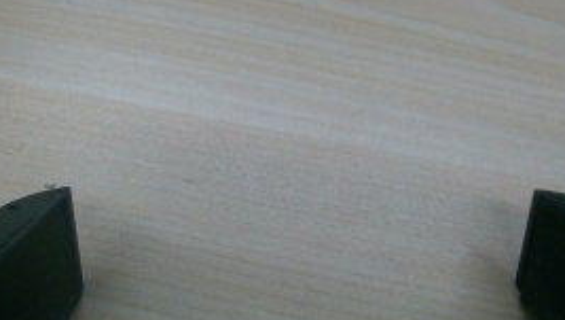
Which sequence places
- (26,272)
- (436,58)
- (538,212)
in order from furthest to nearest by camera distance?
(436,58) > (538,212) > (26,272)

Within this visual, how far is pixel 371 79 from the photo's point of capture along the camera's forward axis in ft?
0.419

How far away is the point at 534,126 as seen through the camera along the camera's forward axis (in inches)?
4.85

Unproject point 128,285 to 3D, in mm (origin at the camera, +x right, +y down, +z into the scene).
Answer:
(-34, 27, 98)

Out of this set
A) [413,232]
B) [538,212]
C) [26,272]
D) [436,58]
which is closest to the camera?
[26,272]

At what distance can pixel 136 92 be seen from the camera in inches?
4.79

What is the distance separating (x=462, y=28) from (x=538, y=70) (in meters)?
0.024

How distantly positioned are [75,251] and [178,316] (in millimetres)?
28

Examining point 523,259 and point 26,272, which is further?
point 523,259

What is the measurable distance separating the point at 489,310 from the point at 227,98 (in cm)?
8.0

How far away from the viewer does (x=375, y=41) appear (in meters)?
0.134

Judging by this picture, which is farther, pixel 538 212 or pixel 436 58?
pixel 436 58

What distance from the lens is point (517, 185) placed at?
4.51 inches

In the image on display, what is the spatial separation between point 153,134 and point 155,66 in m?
0.022

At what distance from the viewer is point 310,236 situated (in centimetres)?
10.5

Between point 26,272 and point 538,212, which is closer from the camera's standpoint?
point 26,272

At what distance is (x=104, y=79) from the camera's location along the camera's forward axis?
0.404ft

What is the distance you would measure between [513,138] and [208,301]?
0.086m

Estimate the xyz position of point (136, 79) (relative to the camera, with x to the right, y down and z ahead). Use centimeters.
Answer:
(-4.0, -2.2, 12.4)

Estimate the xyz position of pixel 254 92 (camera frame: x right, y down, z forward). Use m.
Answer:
(-0.008, -0.018, 0.124)

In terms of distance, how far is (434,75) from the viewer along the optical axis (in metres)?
0.129

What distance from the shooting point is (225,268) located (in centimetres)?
10.1

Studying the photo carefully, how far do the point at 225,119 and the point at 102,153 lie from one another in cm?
3.2
